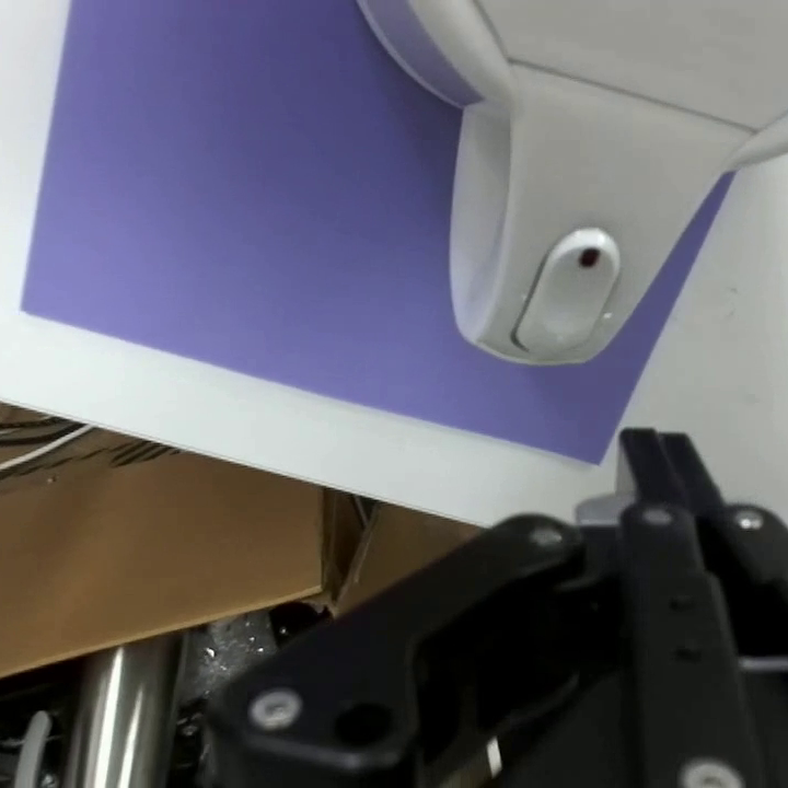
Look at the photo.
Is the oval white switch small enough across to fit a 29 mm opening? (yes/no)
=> Yes
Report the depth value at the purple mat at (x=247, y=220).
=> 319 mm
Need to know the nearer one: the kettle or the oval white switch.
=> The kettle
